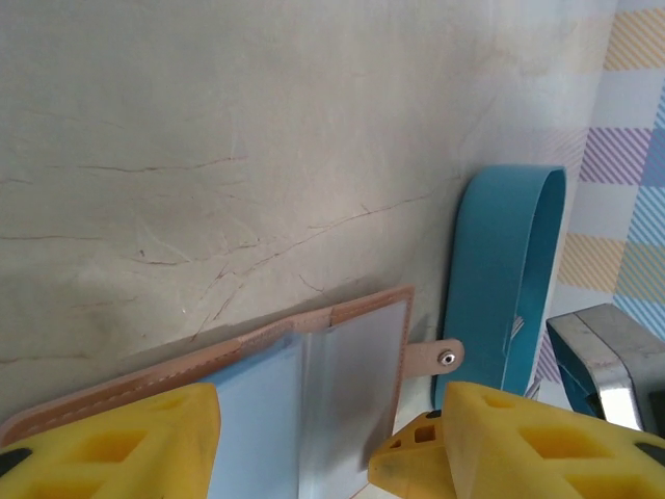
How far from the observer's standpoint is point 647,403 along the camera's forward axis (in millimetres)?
110

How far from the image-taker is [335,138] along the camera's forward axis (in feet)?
0.474

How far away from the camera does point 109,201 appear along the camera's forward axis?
89 mm

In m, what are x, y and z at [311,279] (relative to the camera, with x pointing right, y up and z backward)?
(-0.006, -0.010, -0.150)

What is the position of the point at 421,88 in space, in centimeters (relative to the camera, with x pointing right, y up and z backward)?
(4.3, 7.4, -18.5)

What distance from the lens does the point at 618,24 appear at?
25.30 inches

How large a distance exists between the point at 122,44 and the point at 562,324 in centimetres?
15.4

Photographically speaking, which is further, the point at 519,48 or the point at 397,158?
the point at 519,48

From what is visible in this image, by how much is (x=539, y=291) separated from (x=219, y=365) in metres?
0.271

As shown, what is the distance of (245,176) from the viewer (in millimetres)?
117

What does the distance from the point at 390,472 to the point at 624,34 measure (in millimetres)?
773

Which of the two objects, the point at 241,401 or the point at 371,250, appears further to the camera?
the point at 371,250

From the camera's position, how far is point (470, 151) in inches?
9.75

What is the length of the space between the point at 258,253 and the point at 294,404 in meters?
0.052

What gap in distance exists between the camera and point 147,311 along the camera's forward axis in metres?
0.101

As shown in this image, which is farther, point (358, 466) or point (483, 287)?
point (483, 287)

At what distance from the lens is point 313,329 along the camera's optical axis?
5.81 inches
